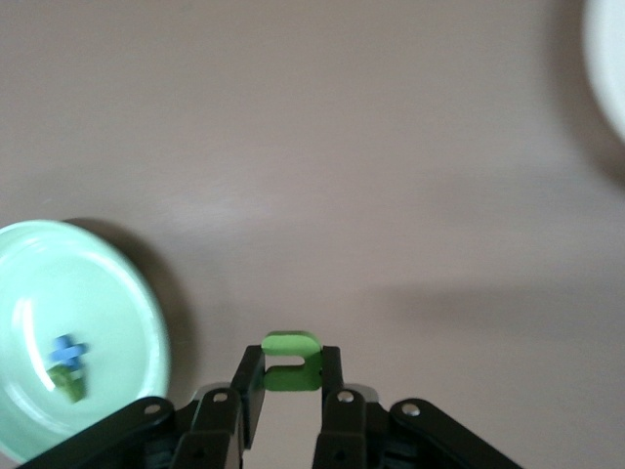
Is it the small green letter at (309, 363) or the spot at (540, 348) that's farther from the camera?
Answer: The spot at (540, 348)
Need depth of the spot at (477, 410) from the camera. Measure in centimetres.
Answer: About 24.8 centimetres
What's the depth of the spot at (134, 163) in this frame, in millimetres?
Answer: About 284 millimetres
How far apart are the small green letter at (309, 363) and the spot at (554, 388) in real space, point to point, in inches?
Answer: About 7.0 inches
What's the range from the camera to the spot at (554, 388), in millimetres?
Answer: About 237 millimetres
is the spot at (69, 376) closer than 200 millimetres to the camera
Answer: No
